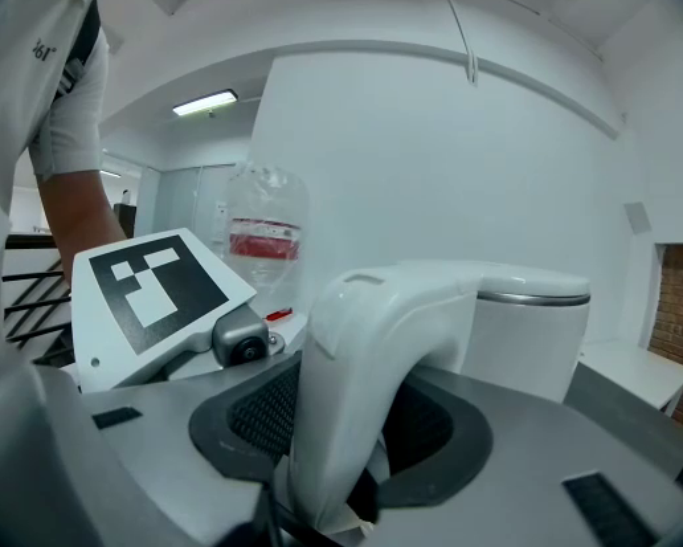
[request] How far away from the viewer does the surface at (381, 208) sit?
[reply] 73.3 centimeters
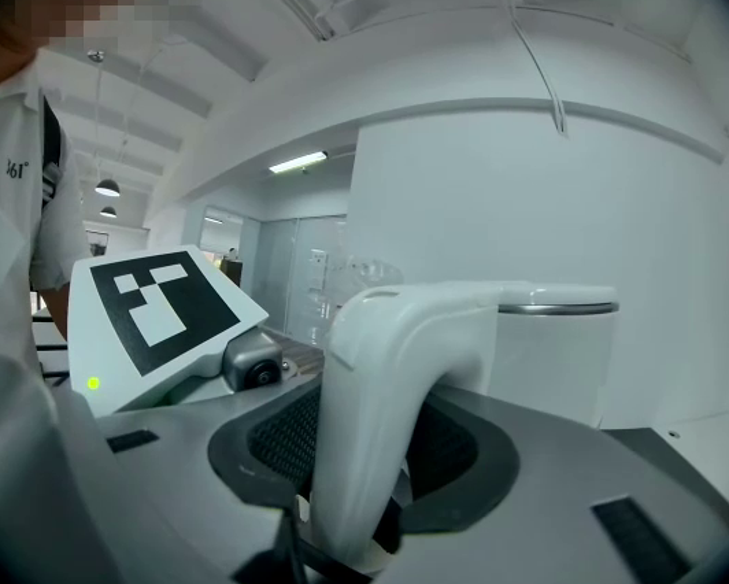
[request] How far away from the viewer does the surface at (411, 209) sit?
[reply] 85.3 centimeters
